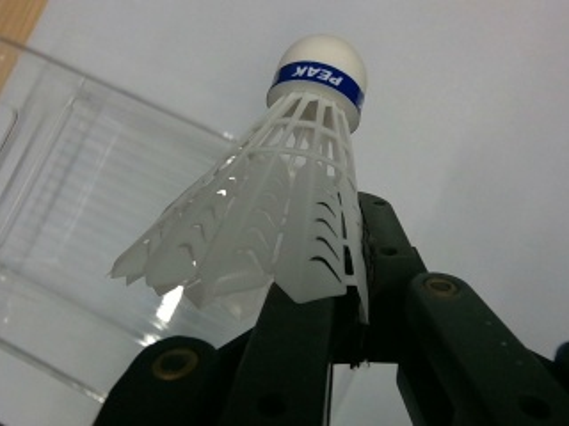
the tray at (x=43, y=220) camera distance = 310 millimeters
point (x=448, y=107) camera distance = 273 millimeters
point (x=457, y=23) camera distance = 278 millimeters
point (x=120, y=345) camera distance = 292 millimeters
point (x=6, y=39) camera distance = 332 millimeters
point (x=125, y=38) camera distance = 315 millimeters
